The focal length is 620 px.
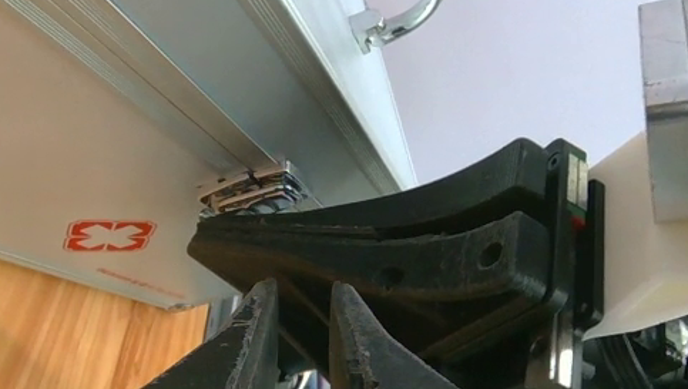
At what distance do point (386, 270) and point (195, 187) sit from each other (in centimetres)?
7.9

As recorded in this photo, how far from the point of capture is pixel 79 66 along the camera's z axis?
0.481 feet

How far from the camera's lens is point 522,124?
0.729m

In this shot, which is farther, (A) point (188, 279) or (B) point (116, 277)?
(A) point (188, 279)

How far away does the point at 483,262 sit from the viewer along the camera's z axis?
16.3 centimetres

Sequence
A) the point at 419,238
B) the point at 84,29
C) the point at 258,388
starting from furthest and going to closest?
the point at 419,238 > the point at 84,29 > the point at 258,388

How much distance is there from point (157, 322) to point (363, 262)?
201 millimetres

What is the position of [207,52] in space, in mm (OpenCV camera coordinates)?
(-34, -35, 152)

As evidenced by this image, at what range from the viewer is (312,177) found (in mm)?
230

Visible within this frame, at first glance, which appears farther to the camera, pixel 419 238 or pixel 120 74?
pixel 419 238

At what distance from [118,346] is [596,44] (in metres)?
0.577

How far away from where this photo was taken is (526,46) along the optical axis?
26.41 inches

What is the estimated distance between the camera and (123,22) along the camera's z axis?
0.446ft

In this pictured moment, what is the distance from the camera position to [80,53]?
141 millimetres

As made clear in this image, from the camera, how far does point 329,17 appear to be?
8.89 inches

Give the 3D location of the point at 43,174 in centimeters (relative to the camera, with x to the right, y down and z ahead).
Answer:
(-9.5, -0.6, 18.9)

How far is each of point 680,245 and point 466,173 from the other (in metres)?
0.065

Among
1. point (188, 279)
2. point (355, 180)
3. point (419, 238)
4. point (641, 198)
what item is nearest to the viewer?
point (641, 198)

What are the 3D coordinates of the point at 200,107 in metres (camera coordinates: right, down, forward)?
(-0.041, -0.024, 0.173)

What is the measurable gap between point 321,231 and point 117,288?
5.82 inches

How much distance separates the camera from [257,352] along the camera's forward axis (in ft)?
0.314

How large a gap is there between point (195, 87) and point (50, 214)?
9.2 cm

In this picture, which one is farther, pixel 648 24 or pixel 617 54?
pixel 617 54
